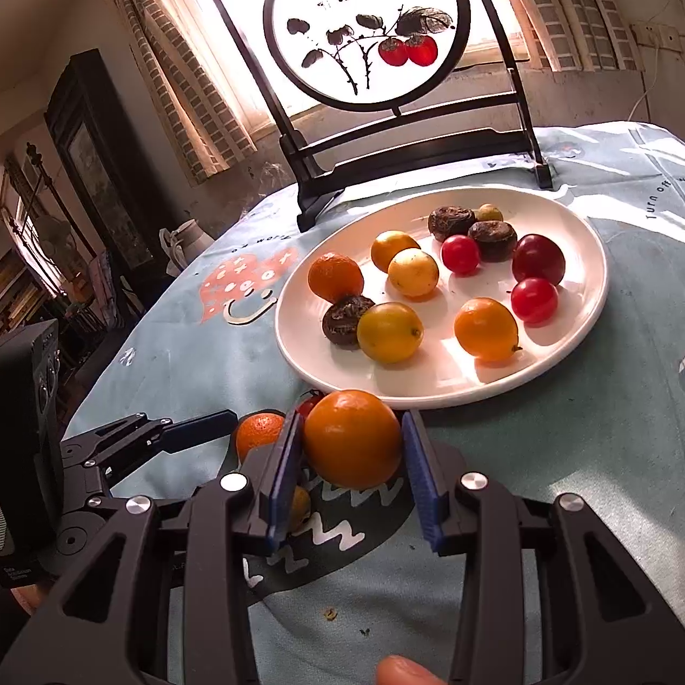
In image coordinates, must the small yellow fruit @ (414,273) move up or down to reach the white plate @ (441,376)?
down
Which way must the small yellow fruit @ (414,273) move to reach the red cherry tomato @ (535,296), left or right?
right
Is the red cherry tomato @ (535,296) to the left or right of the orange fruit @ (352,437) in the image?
right
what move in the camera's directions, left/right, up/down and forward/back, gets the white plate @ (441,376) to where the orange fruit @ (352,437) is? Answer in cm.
left: 5.2; down: 1.1; back: 8.0
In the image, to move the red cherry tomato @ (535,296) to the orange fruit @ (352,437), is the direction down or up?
down
